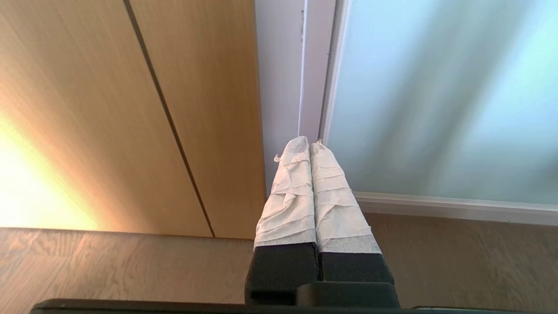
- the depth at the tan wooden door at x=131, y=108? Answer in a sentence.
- The camera is separated from the tan wooden door at x=131, y=108 by 0.479 meters.
